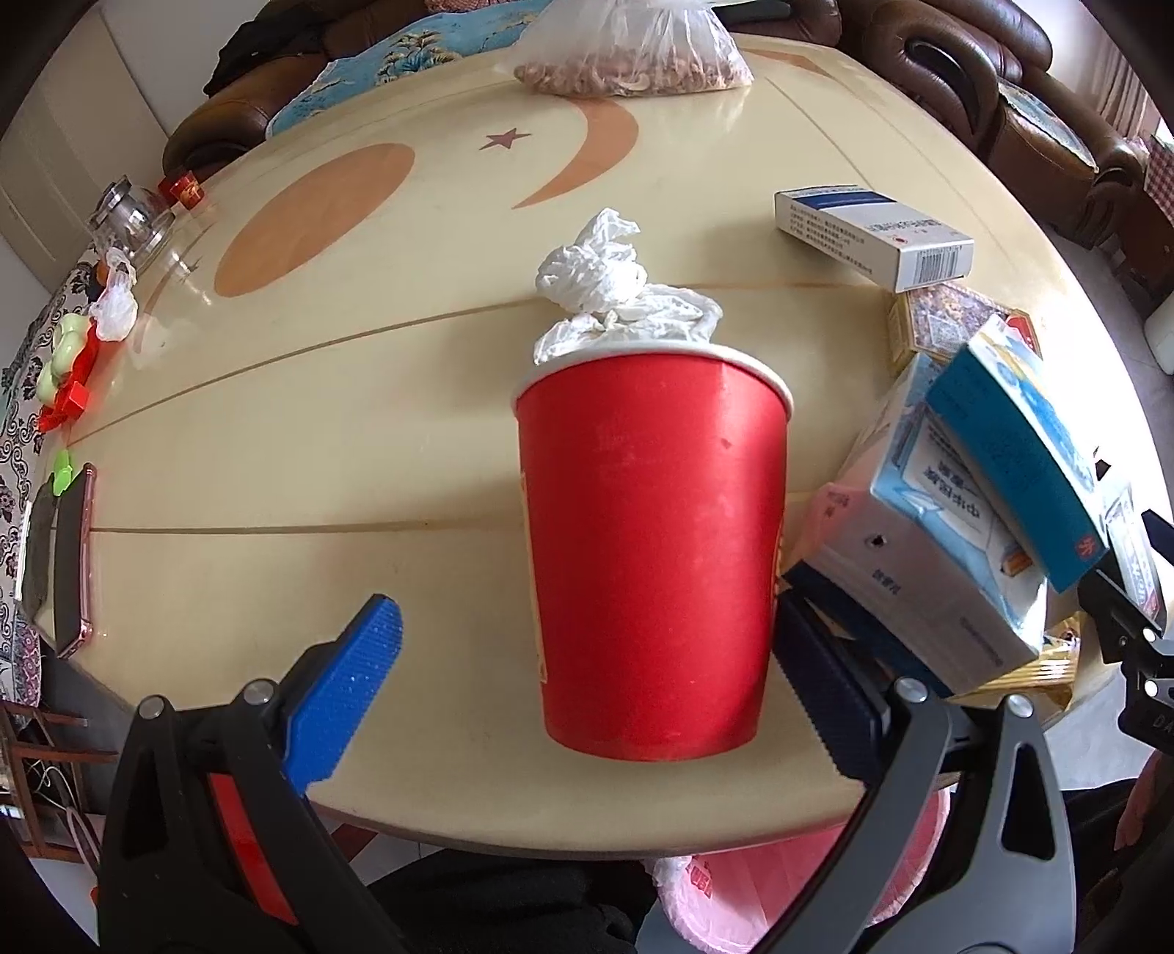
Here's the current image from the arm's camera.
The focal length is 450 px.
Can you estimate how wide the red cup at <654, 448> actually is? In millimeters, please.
Around 55mm, I'd say.

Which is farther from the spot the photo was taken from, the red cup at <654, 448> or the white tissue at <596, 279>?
That would be the white tissue.

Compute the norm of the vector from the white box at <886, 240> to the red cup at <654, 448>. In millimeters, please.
Roughly 141mm.

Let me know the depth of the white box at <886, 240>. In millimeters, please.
That's 129mm.

